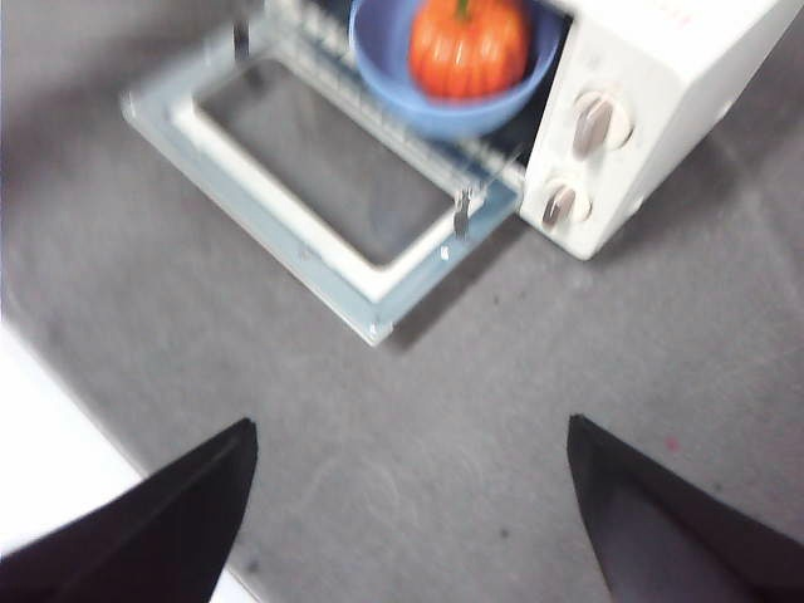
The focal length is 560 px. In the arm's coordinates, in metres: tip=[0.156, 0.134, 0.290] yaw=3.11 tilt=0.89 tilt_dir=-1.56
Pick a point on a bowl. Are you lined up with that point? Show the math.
Bowl: pixel (439, 121)
Spot straight below the gripper: (428, 557)
Error right in the picture ~ 0.009 m
Error up in the picture ~ 0.243 m
Picture right, in the arm's axes = (cos(yaw), sin(yaw)) = (cos(3.11), sin(3.11)) = (-1.000, 0.032)
Picture up, in the arm's axes = (-sin(yaw), cos(yaw)) = (-0.032, -1.000)
Move = error right * picture right + error up * picture up = 0.009 * (-1.000, 0.032) + 0.243 * (-0.032, -1.000) = (-0.017, -0.243) m
Target = tip + move = (0.156, 0.134) + (-0.017, -0.243) = (0.139, -0.109) m
Length of the move = sqrt((-0.017)**2 + (-0.243)**2) = 0.244 m
Lined up (within 0.02 m)? 0.244 >= 0.02, so no
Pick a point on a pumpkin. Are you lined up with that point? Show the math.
Pumpkin: pixel (467, 47)
Spot straight below the gripper: (428, 557)
Error right in the picture ~ 0.028 m
Error up in the picture ~ 0.277 m
Picture right, in the arm's axes = (cos(yaw), sin(yaw)) = (cos(3.11), sin(3.11)) = (-1.000, 0.032)
Picture up, in the arm's axes = (-sin(yaw), cos(yaw)) = (-0.032, -1.000)
Move = error right * picture right + error up * picture up = 0.028 * (-1.000, 0.032) + 0.277 * (-0.032, -1.000) = (-0.037, -0.276) m
Target = tip + move = (0.156, 0.134) + (-0.037, -0.276) = (0.119, -0.142) m
Length of the move = sqrt((-0.037)**2 + (-0.276)**2) = 0.278 m
Lined up (within 0.02 m)? 0.278 >= 0.02, so no
